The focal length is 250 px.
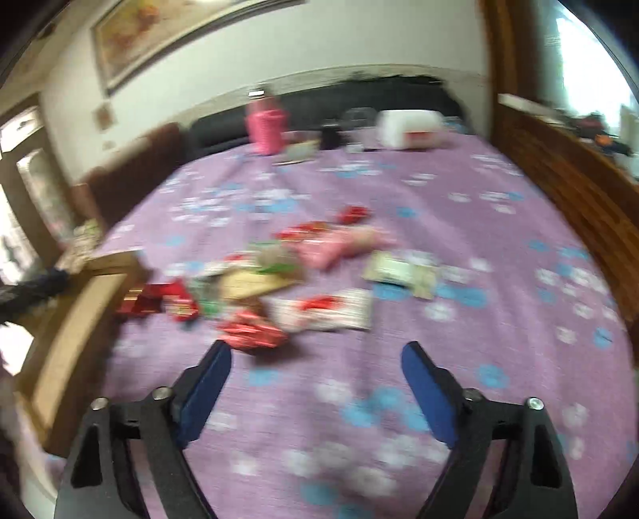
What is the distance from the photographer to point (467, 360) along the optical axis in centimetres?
15.1

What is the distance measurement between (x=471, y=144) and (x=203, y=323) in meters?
0.616

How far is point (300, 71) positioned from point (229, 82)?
20.36 inches

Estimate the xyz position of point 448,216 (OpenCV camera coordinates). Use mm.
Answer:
(163, -73, 264)

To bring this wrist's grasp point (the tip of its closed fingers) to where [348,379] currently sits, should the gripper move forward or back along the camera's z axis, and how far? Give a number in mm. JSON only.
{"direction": "forward", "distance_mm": 34}

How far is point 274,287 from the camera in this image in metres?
0.235

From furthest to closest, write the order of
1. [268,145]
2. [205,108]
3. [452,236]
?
1. [205,108]
2. [268,145]
3. [452,236]

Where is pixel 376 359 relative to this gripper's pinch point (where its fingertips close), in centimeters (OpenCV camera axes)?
(4.3, 2.5, 4.1)

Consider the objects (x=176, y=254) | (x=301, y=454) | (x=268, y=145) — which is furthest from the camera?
(x=268, y=145)

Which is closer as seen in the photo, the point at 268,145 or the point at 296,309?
the point at 296,309

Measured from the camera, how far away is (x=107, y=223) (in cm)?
101.4

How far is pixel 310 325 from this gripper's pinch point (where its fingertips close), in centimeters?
6.7

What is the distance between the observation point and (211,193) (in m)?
0.444

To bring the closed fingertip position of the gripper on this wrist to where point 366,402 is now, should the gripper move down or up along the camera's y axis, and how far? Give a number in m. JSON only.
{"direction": "down", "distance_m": 0.049}

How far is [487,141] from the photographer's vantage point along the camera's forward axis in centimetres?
112.4

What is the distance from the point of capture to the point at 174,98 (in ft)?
4.298

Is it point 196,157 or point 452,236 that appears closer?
point 452,236

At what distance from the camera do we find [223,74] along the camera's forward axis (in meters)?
1.206

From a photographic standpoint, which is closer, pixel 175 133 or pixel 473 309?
pixel 473 309

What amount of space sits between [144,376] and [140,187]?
5.083 ft

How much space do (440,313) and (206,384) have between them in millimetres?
178

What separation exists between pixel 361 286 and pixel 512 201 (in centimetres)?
27.5

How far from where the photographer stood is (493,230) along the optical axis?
23.5 centimetres

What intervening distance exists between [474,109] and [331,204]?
167.4 cm

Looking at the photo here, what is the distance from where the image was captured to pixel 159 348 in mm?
208

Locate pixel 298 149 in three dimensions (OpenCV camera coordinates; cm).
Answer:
(-3.8, -28.7, 50.5)

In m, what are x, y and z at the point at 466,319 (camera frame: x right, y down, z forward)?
(0.124, 0.037, 0.174)
